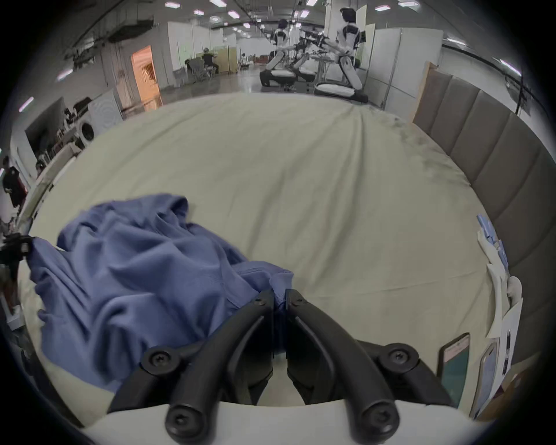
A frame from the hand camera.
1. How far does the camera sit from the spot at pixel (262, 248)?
17.1 centimeters
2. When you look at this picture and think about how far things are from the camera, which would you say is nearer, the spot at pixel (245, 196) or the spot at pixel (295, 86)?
The spot at pixel (245, 196)
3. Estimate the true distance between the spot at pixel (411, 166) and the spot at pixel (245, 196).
37.5 centimeters
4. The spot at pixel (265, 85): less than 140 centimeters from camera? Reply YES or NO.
NO
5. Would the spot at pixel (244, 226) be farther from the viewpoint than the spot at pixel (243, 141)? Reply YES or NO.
NO
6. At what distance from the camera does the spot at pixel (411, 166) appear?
28.6 centimeters
